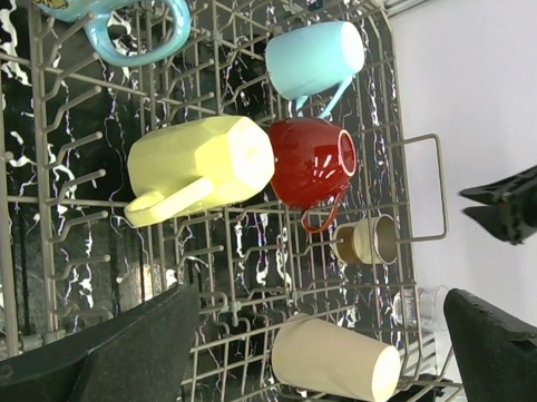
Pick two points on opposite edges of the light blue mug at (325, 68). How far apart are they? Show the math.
Physical size ≈ 11.8 cm
Opposite edges: (272, 83), (363, 59)
Size in the image = √((363 - 272)² + (83 - 59)²) = 94 px
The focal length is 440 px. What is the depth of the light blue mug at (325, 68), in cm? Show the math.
Depth = focal length · physical size / size in the image = 440 · 11.8 / 94 = 55.2 cm
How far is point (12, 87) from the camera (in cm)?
36.1
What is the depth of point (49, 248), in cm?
36.9
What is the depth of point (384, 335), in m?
0.80
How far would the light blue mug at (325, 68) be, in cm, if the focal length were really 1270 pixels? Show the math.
Depth = focal length · physical size / size in the image = 1270 · 11.8 / 94 = 159.4 cm
